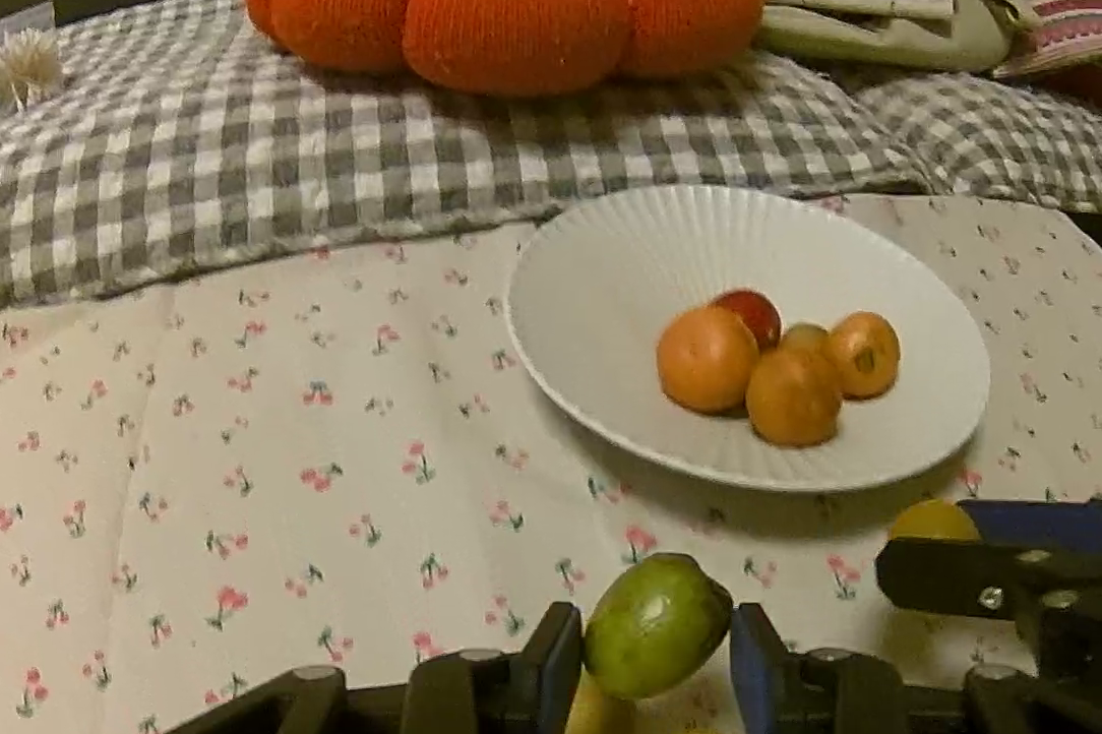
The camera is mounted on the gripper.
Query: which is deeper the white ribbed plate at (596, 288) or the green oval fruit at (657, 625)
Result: the white ribbed plate
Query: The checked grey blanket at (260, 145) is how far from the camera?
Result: 356 millimeters
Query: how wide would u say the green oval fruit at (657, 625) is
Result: 33 millimeters
